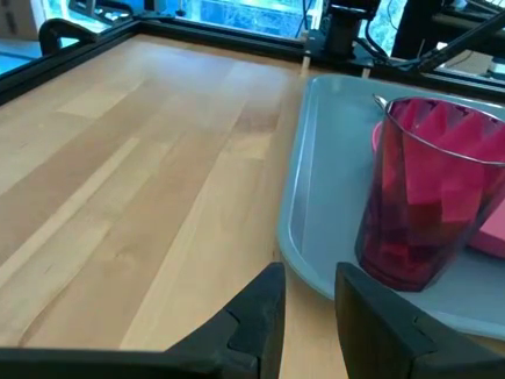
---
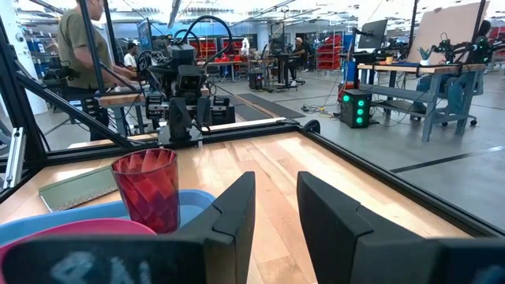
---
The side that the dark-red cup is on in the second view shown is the left.
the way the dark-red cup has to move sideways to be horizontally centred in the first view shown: left.
